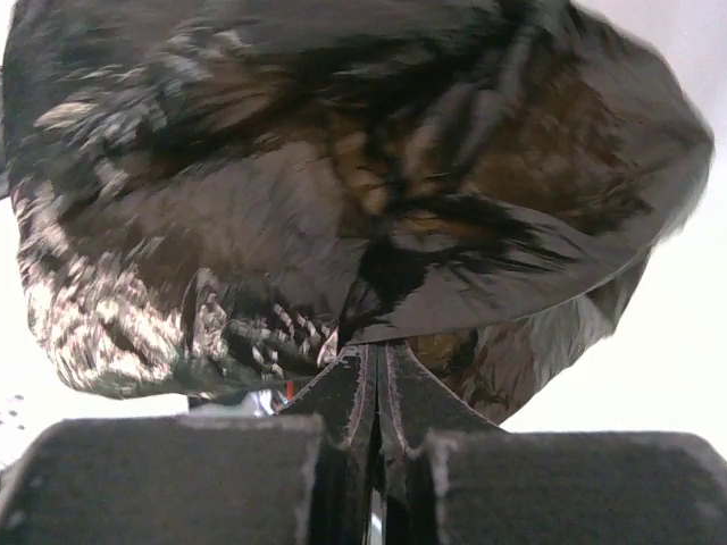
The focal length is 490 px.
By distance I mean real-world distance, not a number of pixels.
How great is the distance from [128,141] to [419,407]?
0.12 meters

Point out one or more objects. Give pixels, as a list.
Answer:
- bag (328,182)

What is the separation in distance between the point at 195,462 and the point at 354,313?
3.74 inches

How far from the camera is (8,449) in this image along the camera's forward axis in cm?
48.9

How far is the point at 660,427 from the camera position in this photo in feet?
1.06

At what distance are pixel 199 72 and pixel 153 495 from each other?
14.3cm

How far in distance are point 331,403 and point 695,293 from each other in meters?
0.32

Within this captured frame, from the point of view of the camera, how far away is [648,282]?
331 mm

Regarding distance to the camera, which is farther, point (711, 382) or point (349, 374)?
point (711, 382)

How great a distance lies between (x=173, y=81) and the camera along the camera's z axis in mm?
147

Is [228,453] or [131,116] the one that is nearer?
[228,453]

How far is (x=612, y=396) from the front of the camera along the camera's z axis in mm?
349

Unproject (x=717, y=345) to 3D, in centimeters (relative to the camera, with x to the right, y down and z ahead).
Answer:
(22.5, 4.7, 30.0)

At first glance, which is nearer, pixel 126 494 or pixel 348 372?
pixel 126 494

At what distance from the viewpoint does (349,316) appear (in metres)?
0.13

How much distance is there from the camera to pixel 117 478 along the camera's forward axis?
1.23 inches

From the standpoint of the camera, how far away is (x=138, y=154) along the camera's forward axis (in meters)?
0.15

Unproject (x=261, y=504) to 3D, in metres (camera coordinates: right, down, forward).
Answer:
(-0.006, 0.014, 0.030)
